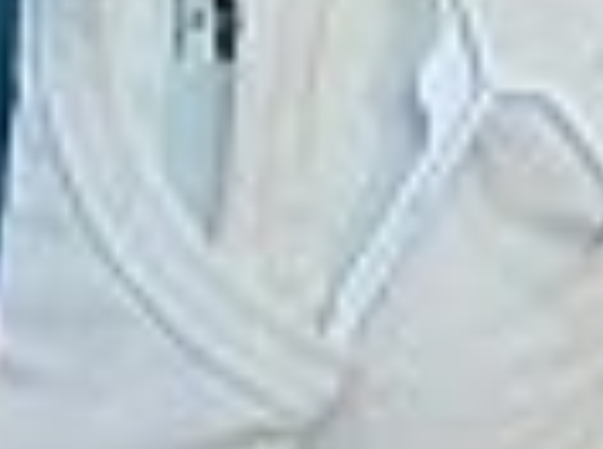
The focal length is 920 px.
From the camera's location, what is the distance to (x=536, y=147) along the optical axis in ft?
0.88

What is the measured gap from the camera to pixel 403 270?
24.9cm

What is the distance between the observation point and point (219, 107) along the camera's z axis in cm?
24.0

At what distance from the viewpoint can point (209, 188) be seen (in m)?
0.23

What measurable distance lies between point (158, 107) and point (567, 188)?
0.12 metres

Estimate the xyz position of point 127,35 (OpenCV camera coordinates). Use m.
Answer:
(-0.046, -0.049, 0.239)

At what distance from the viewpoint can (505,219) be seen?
0.26 metres

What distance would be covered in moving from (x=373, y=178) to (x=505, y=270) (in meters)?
0.04

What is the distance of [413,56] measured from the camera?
0.26 metres

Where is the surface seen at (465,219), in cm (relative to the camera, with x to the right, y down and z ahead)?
(4.4, -0.1, 25.9)

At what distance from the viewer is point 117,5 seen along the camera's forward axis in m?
0.24

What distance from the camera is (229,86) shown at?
24.0 cm

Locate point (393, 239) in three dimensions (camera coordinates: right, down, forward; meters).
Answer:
(0.024, 0.004, 0.245)

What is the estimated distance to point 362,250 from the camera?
24.5cm
